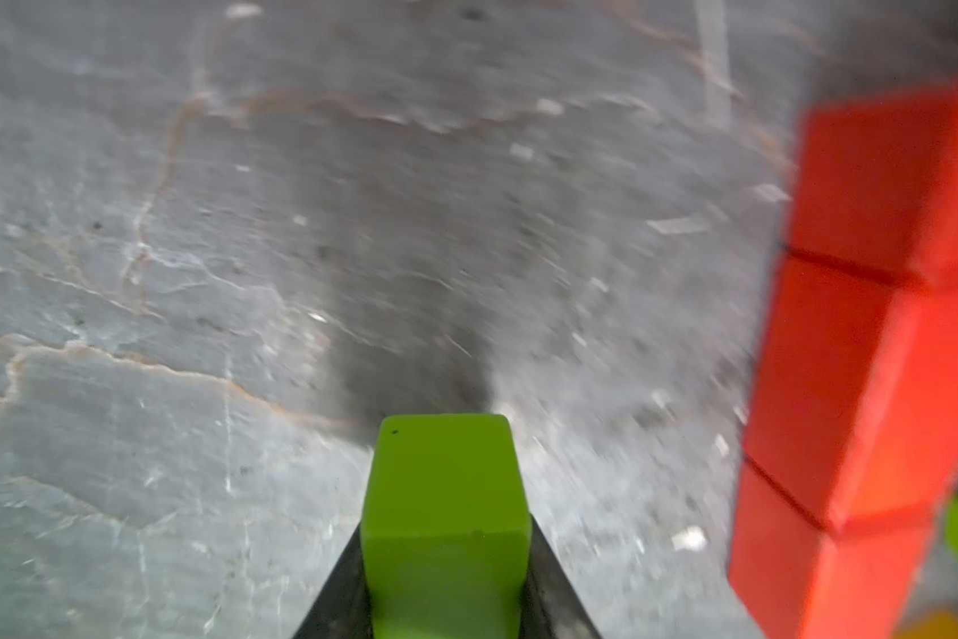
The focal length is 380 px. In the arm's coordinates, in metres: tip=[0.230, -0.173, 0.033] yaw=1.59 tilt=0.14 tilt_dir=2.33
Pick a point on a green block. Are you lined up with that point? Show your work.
Green block: pixel (446, 521)
Going straight down, the gripper lands at: (448, 545)
Gap right in the picture: about -0.002 m
Gap up in the picture: about 0.023 m
Picture right, in the arm's axes = (cos(yaw), sin(yaw)) = (cos(1.59), sin(1.59)) = (-0.019, 1.000)
Picture up, in the arm's axes = (-sin(yaw), cos(yaw)) = (-1.000, -0.019)
Move = gap right * picture right + gap up * picture up = -0.002 * (-0.019, 1.000) + 0.023 * (-1.000, -0.019) = (-0.023, -0.002) m
Goal = tip + move = (0.230, -0.173) + (-0.023, -0.002) = (0.207, -0.175) m
Distance to move = sqrt((-0.023)^2 + (-0.002)^2) = 0.023 m
Lined up (within 0.02 m)? 0.023 >= 0.02, so no
